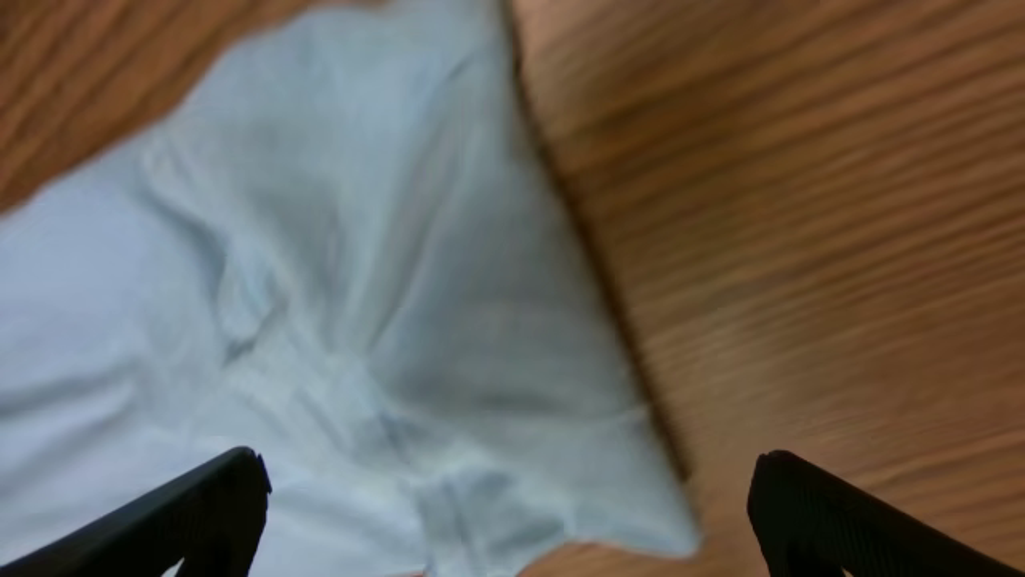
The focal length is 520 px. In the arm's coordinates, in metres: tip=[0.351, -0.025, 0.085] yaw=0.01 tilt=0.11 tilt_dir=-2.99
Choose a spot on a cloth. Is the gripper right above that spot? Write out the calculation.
Cloth: at (297, 286)
Spot straight below the gripper: (537, 272)
Offset right in the image ≈ -0.089 m
Offset up in the image ≈ -0.011 m
Image right, in the arm's axes = (cos(yaw), sin(yaw)) = (cos(0.01), sin(0.01)) = (1.000, 0.010)
Image up, in the arm's axes = (-sin(yaw), cos(yaw)) = (-0.010, 1.000)
Move = offset right × image right + offset up × image up = -0.089 × (1.000, 0.010) + (-0.011) × (-0.010, 1.000) = (-0.089, -0.012) m
Target = tip + move = (0.351, -0.025) + (-0.089, -0.012) = (0.262, -0.037) m
Distance to move = √((-0.089)² + (-0.012)²) = 0.090 m
Lined up (within 0.02 m)? 0.090 ≥ 0.02, so no
